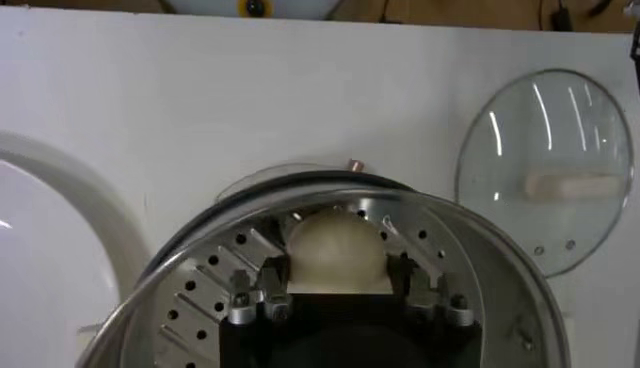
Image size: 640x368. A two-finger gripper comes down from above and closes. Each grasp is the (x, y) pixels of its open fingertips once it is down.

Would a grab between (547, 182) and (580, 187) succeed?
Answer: No

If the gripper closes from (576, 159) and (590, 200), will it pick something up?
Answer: Yes

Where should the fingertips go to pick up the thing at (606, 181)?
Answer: [[566, 203], [567, 164]]

